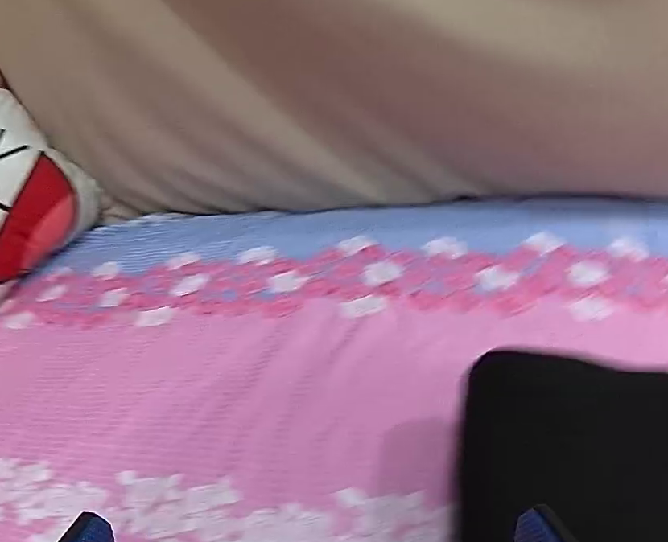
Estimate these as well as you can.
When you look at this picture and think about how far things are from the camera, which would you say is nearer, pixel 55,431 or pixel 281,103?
pixel 55,431
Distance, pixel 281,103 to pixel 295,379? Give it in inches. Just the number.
11.9
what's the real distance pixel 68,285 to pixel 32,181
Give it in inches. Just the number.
6.0
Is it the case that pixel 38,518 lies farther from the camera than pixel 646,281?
No.
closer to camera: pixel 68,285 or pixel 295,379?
pixel 295,379
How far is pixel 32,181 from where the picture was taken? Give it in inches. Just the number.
21.7
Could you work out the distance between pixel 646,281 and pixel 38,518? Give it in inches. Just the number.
21.2
